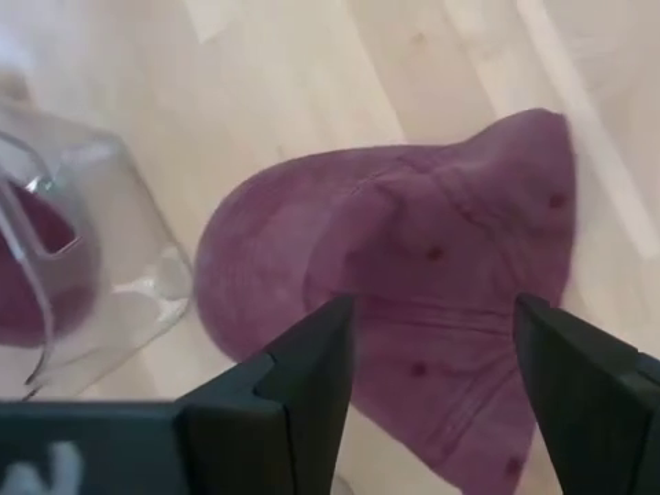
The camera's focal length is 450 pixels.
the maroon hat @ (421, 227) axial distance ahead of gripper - 10 centimeters.
